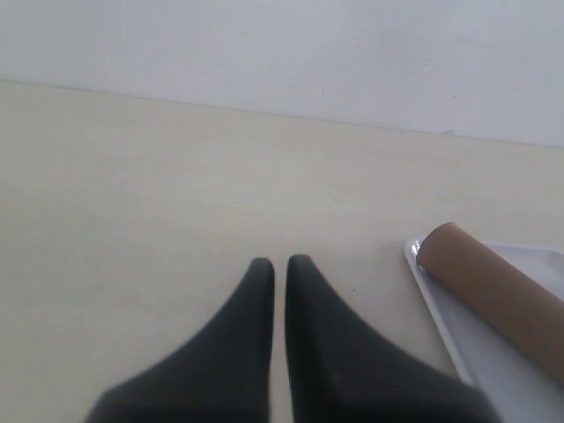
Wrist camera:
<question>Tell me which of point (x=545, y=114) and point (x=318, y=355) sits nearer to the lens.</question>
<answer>point (x=318, y=355)</answer>
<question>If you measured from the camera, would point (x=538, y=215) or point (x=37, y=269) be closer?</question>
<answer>point (x=37, y=269)</answer>
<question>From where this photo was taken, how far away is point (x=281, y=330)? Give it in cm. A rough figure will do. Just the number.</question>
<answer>32</answer>
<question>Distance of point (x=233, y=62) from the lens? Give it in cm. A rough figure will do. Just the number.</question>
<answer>63</answer>
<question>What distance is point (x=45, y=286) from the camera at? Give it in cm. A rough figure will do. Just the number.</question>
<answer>32</answer>
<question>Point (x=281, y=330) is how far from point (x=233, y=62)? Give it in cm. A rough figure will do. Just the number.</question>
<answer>43</answer>
